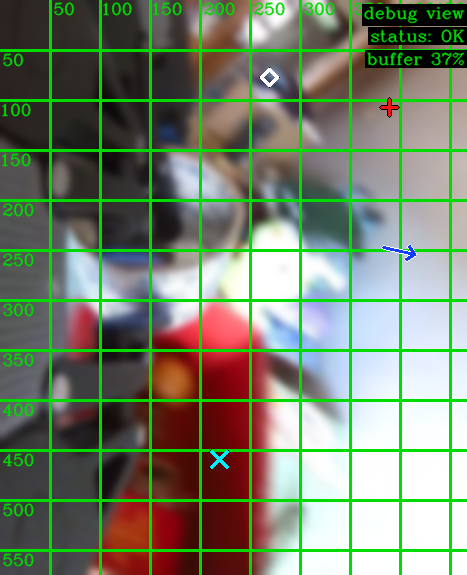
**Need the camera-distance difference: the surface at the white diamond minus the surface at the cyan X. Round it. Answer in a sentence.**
My estimate is 82 cm.

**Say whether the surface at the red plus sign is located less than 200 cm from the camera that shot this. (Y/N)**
Y.

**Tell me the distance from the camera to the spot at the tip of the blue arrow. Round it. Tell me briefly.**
Approximately 82 cm.

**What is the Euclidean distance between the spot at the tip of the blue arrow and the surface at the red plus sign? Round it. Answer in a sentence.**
My estimate is 85 cm.

